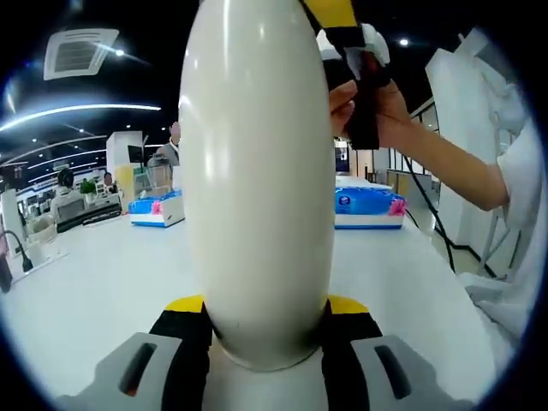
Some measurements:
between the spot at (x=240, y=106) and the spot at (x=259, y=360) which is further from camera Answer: the spot at (x=259, y=360)
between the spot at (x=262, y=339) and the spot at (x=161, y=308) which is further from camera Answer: the spot at (x=161, y=308)
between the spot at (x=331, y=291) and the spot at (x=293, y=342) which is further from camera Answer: the spot at (x=331, y=291)
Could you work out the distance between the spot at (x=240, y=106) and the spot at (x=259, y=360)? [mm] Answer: 117 millimetres
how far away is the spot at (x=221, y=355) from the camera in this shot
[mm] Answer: 83 millimetres
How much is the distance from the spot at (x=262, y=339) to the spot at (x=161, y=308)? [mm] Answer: 108 millimetres
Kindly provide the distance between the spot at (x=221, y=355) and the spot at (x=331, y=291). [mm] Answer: 105 millimetres
